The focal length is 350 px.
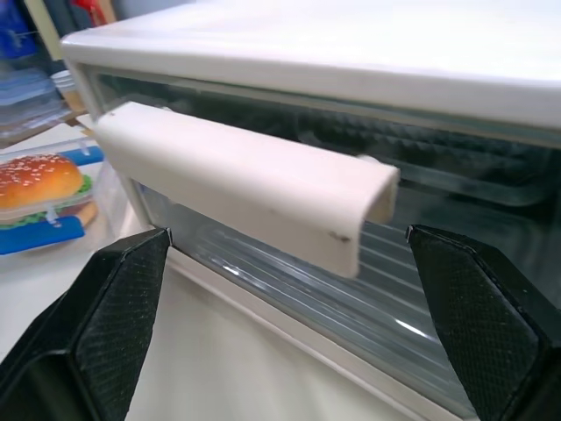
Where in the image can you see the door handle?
[244,189]

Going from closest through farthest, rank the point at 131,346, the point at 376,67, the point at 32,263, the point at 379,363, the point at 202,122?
1. the point at 131,346
2. the point at 376,67
3. the point at 202,122
4. the point at 379,363
5. the point at 32,263

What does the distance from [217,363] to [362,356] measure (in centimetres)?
9.9

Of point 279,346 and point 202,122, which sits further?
point 279,346

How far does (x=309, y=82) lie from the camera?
115mm

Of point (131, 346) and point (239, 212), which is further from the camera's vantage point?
point (239, 212)

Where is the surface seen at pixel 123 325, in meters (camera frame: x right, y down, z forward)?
(-0.031, 0.024, 0.071)

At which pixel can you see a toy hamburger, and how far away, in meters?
[39, 184], 0.331 meters

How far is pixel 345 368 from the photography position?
18.3 cm

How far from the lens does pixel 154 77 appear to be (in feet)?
0.551

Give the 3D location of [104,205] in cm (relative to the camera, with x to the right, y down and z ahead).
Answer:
(-16.3, -0.2, 33.0)

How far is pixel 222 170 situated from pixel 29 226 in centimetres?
27.6

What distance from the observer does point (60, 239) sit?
1.009ft

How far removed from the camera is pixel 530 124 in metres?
0.083

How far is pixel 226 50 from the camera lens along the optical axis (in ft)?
0.432

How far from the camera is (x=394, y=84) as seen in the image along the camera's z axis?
0.319 feet

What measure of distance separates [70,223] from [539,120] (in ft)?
1.103

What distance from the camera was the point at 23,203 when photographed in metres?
0.315
